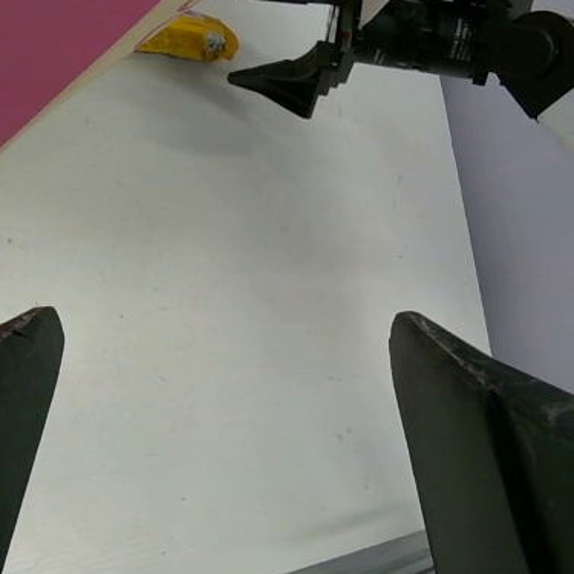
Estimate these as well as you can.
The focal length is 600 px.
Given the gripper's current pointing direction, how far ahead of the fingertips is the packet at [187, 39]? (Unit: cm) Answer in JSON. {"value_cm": 39.3}
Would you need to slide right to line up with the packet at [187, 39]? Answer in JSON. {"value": false}
